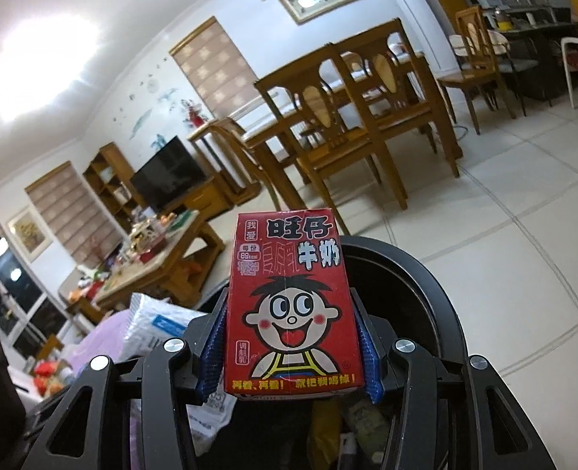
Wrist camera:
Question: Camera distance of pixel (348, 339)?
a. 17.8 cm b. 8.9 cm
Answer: b.

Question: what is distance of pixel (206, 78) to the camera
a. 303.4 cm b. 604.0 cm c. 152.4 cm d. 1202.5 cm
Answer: a.

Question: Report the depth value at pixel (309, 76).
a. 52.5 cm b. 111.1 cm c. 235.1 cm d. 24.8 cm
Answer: b.

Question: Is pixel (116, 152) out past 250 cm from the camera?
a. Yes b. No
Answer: a.

